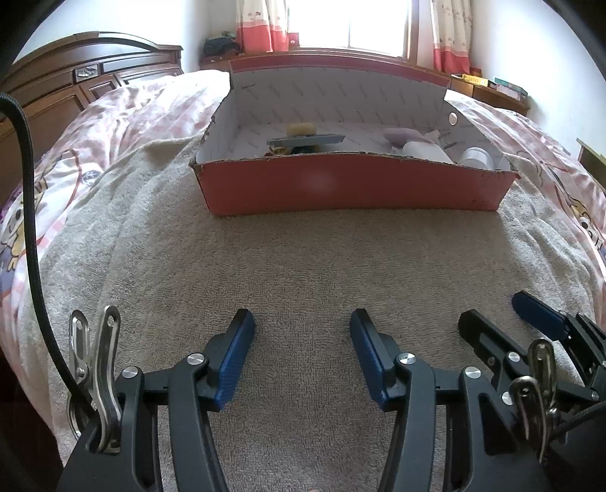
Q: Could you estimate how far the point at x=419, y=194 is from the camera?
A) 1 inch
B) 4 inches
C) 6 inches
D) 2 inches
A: C
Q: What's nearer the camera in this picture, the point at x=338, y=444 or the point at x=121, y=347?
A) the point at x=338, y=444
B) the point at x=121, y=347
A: A
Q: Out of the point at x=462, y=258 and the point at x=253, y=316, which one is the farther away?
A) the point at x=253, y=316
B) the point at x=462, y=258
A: B
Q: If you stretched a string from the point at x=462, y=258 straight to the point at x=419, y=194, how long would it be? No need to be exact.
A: 2 inches
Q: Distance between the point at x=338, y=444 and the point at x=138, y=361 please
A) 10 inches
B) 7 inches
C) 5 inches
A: C
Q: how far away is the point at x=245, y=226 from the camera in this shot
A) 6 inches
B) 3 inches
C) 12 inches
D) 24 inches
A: A
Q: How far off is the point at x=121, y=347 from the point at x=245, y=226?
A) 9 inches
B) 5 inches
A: B
